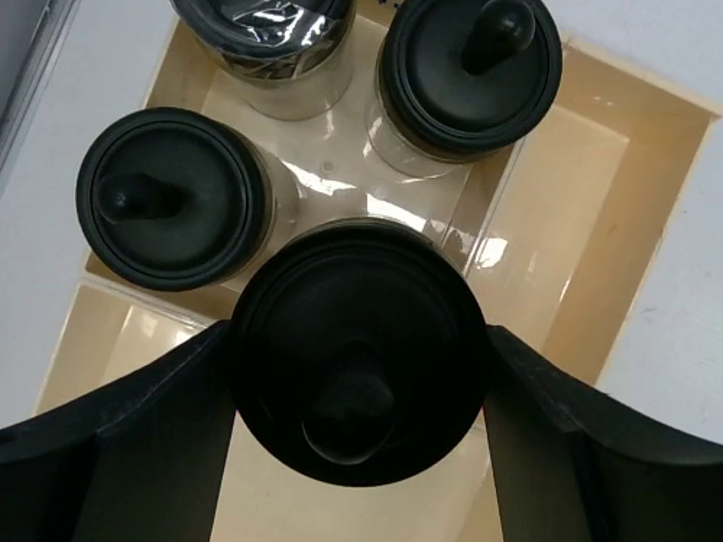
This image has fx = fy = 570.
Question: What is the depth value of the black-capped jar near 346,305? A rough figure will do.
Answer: I'd estimate 13 centimeters.

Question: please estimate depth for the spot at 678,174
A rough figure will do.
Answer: That's 24 centimeters.

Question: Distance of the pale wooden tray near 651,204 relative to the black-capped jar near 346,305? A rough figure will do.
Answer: approx 19 centimeters

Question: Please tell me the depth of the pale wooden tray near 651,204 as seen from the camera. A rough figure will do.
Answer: Somewhere near 26 centimeters.

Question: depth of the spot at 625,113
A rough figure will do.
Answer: I'd estimate 27 centimeters.

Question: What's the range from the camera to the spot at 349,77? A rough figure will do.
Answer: Depth: 28 centimeters.

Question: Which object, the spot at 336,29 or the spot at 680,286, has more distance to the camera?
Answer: The spot at 680,286, by depth.

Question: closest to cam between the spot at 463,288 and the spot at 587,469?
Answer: The spot at 587,469, it seems.

